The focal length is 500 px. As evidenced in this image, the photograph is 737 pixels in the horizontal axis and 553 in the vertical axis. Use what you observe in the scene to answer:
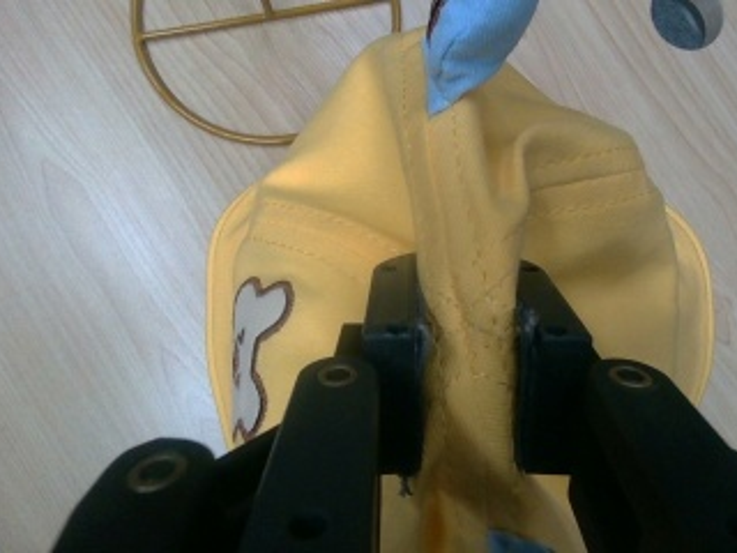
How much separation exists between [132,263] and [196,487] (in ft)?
0.887

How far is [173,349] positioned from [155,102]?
0.146 m

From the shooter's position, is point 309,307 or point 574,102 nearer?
point 309,307

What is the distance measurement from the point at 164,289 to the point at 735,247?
1.159 ft

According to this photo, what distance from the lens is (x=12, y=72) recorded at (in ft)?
0.998

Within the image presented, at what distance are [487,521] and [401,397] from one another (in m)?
0.027

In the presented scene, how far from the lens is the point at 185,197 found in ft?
0.991

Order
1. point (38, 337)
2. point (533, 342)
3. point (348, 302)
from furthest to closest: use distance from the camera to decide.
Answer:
point (38, 337)
point (348, 302)
point (533, 342)

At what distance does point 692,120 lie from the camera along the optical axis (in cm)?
30.8

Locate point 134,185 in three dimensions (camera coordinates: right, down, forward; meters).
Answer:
(-0.136, -0.053, 0.302)

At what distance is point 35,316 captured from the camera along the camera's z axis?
0.968 feet

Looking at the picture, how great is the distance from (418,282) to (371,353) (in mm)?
21

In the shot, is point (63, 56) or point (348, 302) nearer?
point (348, 302)

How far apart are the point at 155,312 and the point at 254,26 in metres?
0.182

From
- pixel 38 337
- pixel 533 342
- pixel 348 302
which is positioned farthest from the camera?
pixel 38 337

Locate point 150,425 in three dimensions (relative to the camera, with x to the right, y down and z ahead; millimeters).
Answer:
(-123, 84, 292)

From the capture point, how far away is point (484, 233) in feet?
0.289

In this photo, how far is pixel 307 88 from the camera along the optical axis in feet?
1.011

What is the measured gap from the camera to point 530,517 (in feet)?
0.273

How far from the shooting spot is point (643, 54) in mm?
311

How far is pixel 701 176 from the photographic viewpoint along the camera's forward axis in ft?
1.003

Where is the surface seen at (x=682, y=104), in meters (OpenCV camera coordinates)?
(0.204, -0.111, 0.309)

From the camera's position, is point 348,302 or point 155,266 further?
point 155,266
